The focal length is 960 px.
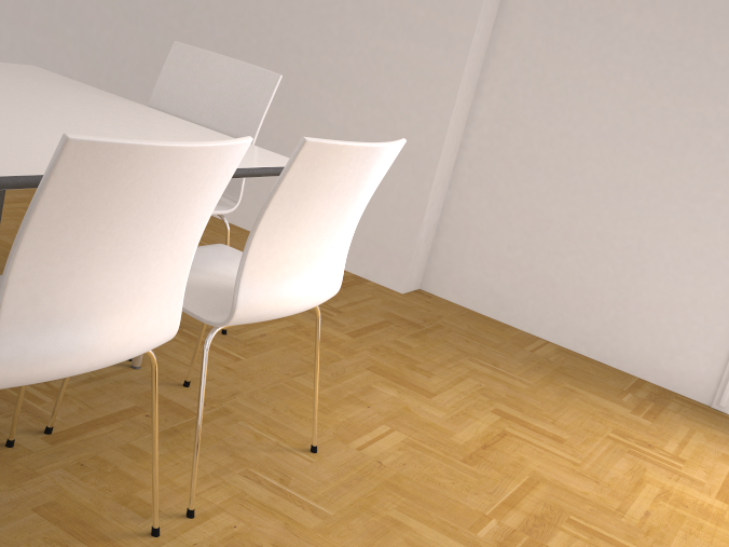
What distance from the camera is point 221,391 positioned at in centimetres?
294

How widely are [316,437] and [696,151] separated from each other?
7.07ft

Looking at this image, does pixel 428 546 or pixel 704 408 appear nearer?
pixel 428 546

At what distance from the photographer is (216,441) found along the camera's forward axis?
8.61 ft

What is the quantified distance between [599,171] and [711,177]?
1.53ft

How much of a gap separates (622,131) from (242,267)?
2428 mm

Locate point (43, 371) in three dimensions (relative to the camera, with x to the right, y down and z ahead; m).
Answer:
(-0.55, 0.17, 1.66)

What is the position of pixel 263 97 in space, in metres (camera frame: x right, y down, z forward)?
(-0.34, -0.59, 3.22)

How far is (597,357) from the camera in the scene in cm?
421

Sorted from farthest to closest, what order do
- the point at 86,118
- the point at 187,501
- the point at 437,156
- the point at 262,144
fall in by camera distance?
the point at 262,144, the point at 437,156, the point at 86,118, the point at 187,501

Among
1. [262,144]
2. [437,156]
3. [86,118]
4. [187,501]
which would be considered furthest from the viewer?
[262,144]

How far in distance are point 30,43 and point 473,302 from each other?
295 cm

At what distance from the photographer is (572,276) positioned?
4.23 meters

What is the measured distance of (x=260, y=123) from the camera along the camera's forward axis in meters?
3.20

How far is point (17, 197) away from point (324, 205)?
8.56ft

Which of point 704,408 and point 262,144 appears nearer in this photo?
point 704,408

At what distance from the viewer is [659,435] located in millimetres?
3527

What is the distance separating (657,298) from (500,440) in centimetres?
131

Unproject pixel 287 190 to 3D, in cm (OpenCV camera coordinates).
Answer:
(-17, -18, 208)

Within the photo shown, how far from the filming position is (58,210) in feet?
5.00

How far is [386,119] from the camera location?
4383 mm

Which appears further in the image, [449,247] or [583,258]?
[449,247]

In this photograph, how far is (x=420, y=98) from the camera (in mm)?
4288
